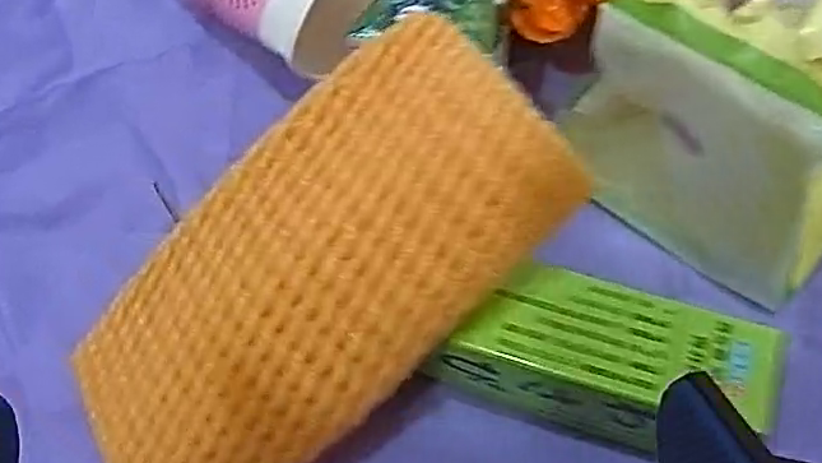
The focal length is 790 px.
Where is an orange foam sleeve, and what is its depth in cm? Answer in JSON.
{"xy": [417, 175], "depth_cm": 16.0}
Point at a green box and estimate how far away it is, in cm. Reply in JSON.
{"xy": [580, 353], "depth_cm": 17.1}
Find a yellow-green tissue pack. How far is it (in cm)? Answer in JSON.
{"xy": [764, 83], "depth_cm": 17.2}
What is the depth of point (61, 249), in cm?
24.6
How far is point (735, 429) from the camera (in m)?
0.087
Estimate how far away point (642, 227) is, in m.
0.232
